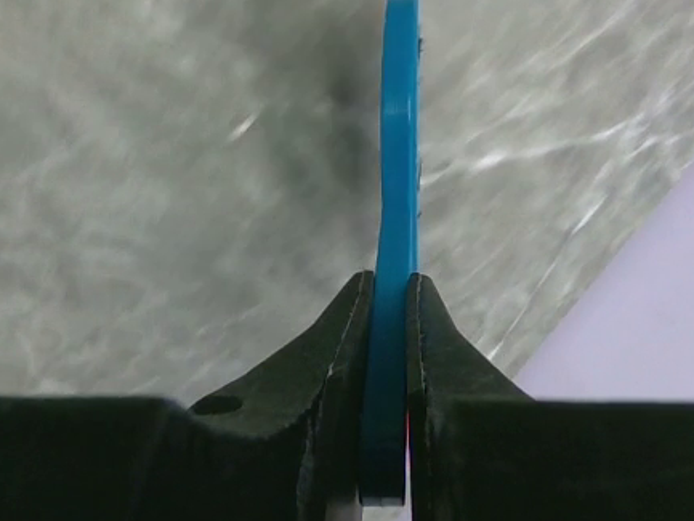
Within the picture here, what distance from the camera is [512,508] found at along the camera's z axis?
30 mm

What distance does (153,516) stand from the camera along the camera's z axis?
34 mm

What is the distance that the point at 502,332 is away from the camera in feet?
1.209

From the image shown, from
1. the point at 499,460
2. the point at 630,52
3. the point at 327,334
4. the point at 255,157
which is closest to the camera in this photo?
the point at 499,460

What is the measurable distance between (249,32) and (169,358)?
0.121 metres

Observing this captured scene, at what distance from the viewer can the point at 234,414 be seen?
7.1cm

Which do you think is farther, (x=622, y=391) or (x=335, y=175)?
(x=622, y=391)

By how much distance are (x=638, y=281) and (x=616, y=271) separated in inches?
0.73

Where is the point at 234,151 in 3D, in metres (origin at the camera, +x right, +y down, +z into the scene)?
(-0.038, -0.038, 0.219)

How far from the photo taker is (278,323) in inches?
10.45

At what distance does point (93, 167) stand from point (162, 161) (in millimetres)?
21

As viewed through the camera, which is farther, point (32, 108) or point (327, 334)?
point (32, 108)

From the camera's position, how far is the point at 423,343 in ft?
0.320

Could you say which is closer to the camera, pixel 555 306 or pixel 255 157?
pixel 255 157

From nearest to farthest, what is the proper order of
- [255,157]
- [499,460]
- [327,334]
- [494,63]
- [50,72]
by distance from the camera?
1. [499,460]
2. [327,334]
3. [50,72]
4. [255,157]
5. [494,63]

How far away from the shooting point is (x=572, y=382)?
1.363ft

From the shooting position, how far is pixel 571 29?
28.6 centimetres

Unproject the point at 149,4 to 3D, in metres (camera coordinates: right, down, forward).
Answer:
(-0.057, -0.074, 0.182)

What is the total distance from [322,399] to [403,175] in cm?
8.3

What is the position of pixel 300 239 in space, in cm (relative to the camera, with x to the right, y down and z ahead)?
(-1.8, -0.9, 25.2)

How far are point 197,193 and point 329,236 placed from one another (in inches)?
2.42

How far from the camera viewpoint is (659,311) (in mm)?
413

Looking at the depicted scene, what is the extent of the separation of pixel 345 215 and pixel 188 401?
0.312 feet
